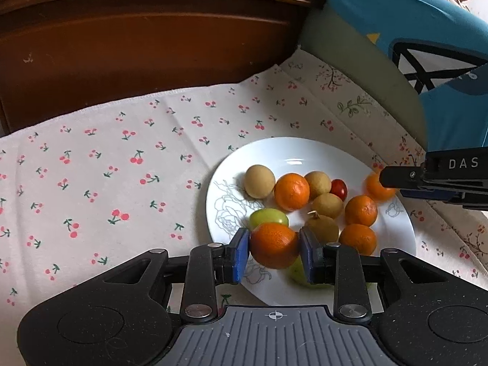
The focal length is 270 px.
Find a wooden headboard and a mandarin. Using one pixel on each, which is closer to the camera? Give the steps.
Wooden headboard: at (79, 39), depth ≈ 21.4 cm
Mandarin: at (275, 245), depth ≈ 13.8 cm
Depths: 13.8 < 21.4
Closer: mandarin
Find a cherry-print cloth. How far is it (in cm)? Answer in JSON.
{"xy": [91, 188], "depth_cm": 18.7}
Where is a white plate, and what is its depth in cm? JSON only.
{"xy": [229, 209], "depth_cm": 20.9}
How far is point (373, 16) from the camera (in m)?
0.265
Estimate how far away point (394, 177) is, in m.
0.200
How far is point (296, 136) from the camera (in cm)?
32.4
